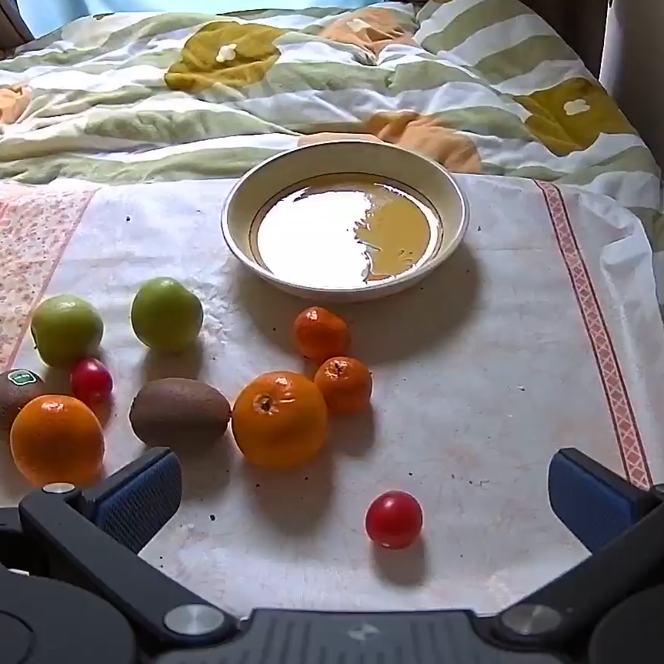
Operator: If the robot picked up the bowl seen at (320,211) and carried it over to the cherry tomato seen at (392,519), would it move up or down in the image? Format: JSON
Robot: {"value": "down"}
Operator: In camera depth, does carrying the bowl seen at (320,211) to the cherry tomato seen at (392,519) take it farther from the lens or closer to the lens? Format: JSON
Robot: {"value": "closer"}
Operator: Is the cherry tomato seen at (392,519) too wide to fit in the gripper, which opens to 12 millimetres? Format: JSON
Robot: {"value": true}
